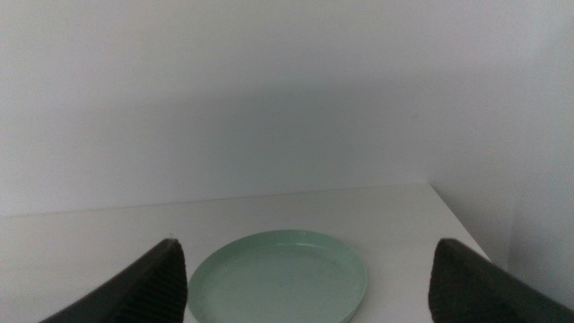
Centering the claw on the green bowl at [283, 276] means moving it 1.2 cm left and 21.0 cm down.
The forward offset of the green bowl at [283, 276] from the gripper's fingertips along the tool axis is 28.3 cm.
